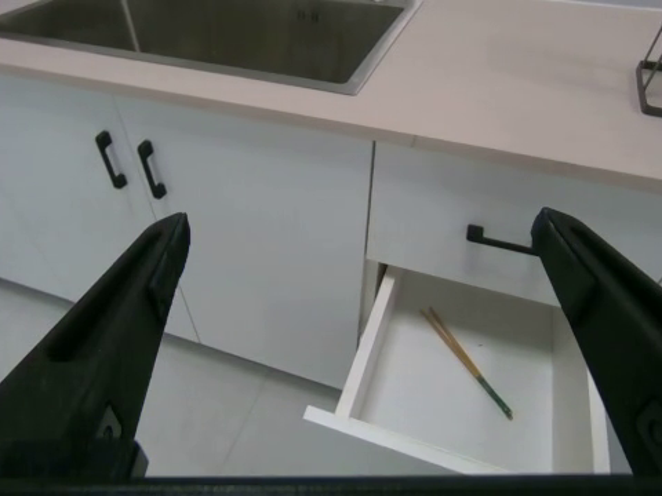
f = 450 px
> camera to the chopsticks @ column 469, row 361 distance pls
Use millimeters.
759 mm
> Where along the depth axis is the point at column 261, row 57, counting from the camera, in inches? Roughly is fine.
39 in
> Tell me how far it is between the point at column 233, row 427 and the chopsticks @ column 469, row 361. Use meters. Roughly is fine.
0.57 m
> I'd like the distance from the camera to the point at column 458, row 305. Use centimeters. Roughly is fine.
84 cm
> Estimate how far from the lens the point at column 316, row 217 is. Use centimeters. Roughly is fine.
66 cm
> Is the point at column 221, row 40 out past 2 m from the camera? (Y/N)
N
